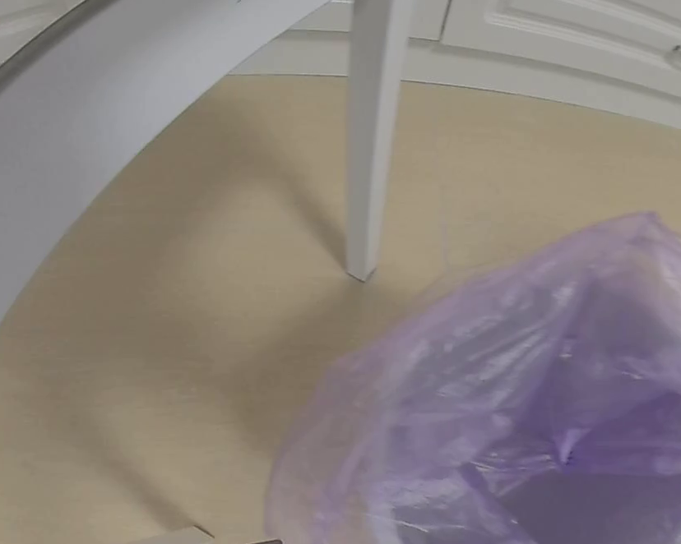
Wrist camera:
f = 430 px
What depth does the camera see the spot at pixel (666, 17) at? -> Approximately 44.2 centimeters.
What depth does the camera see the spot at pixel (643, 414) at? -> Approximately 21.5 centimeters.
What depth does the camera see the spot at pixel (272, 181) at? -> Approximately 55.6 centimeters.
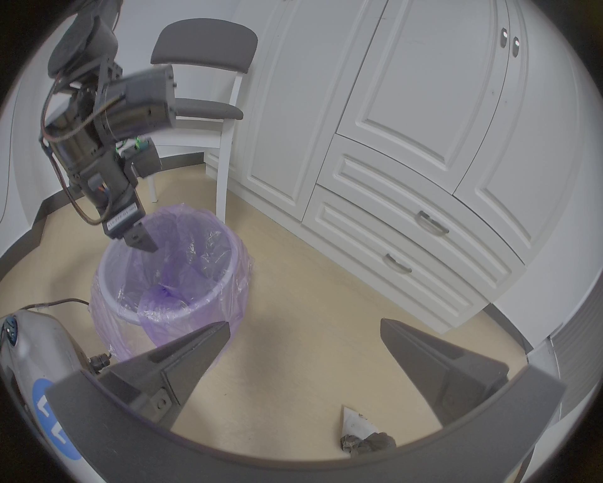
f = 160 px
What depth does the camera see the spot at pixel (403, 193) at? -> Approximately 42.4 centimeters.
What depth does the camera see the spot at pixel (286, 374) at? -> Approximately 32.2 centimeters.
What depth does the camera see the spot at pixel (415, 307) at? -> Approximately 54.5 centimeters.
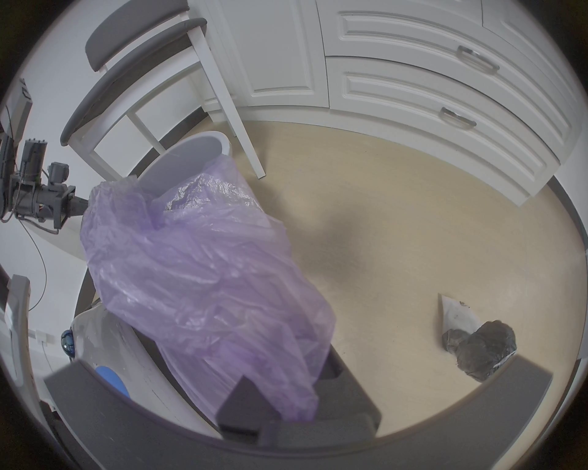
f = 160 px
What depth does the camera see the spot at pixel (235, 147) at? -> Approximately 58.5 centimeters.
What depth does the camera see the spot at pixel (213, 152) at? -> Approximately 21.4 centimeters.
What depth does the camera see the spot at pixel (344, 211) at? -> Approximately 37.0 centimeters.
